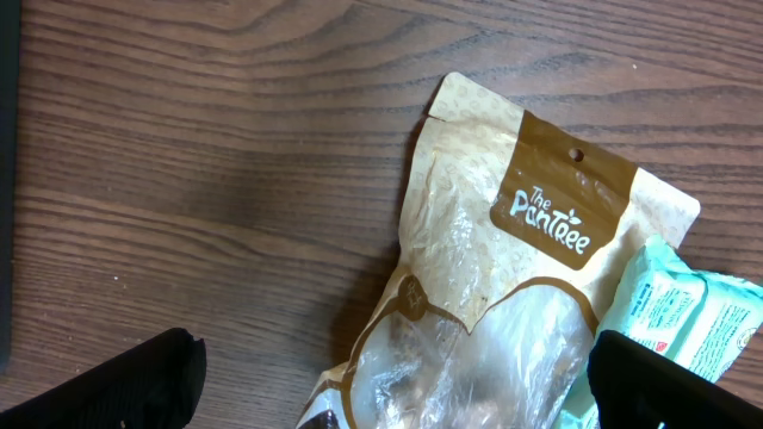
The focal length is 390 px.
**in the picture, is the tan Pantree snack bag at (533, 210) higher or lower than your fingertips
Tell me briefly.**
In the picture, the tan Pantree snack bag at (533, 210) appears higher than the fingertips.

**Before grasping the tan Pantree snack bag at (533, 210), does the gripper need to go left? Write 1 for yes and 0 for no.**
0

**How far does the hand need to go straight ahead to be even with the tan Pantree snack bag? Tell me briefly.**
About 9.4 centimetres.

